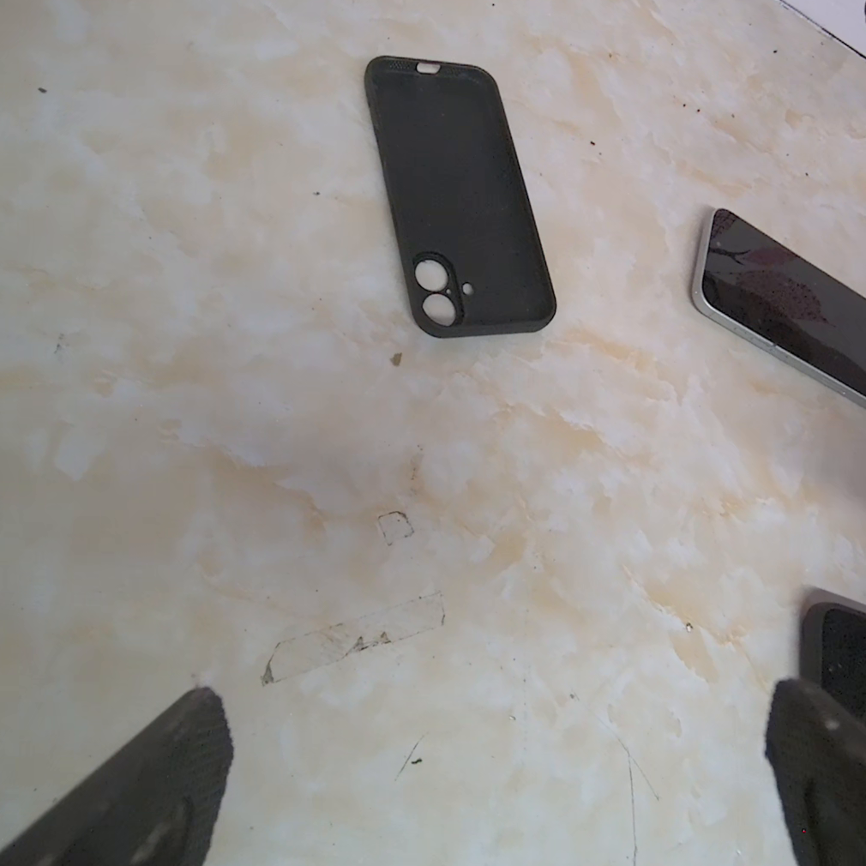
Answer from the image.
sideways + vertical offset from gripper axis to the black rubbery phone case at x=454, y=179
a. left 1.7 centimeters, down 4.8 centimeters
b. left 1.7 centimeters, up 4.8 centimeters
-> b
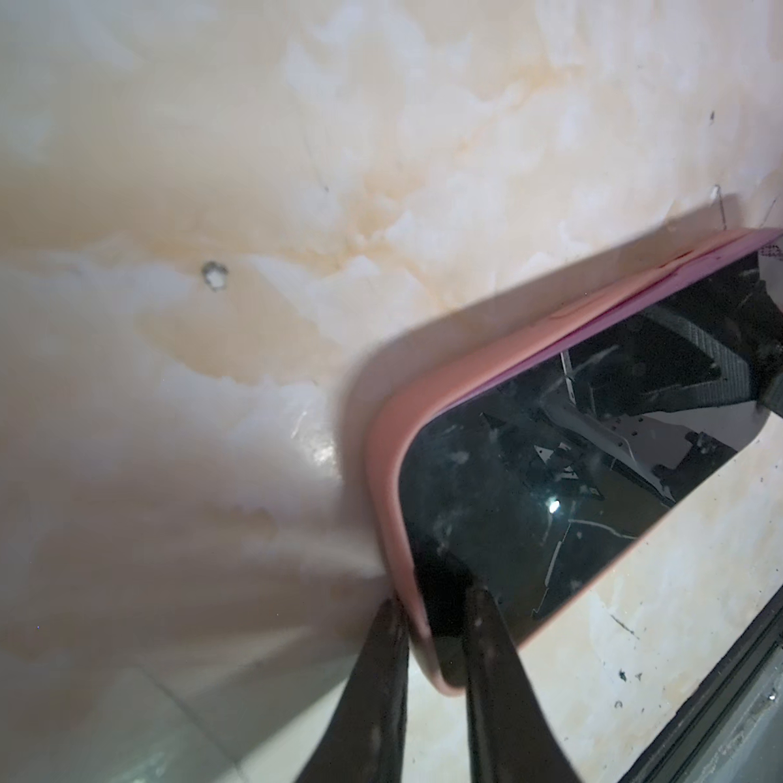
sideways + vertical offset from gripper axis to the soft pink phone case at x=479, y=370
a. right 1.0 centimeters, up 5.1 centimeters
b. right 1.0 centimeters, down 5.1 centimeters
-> a
